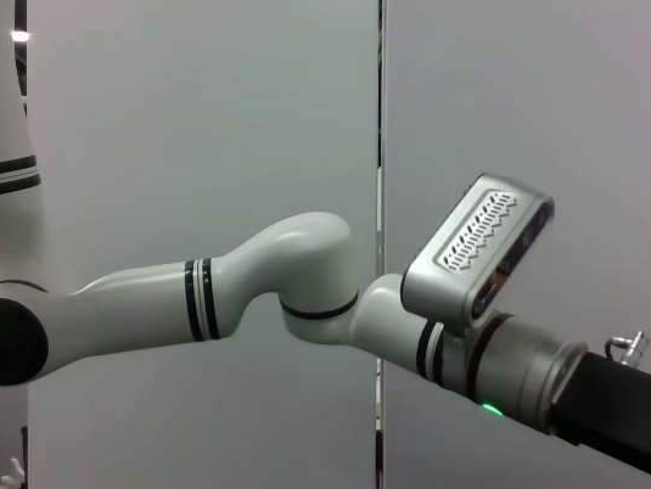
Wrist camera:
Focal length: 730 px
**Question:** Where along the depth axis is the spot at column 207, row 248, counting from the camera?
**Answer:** 0.823 metres

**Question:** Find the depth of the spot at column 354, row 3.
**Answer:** 0.808 metres

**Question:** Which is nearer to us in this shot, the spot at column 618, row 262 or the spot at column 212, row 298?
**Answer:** the spot at column 212, row 298

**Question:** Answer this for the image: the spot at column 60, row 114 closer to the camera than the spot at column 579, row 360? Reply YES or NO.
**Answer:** NO

